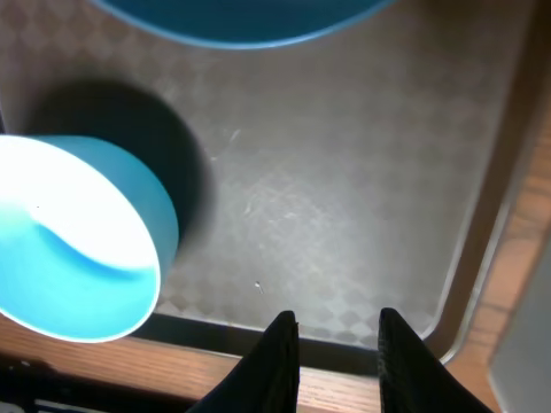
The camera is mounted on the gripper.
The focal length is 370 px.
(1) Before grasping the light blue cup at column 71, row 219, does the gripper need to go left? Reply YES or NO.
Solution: YES
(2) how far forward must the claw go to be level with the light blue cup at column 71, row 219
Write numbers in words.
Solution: Thirteen centimetres
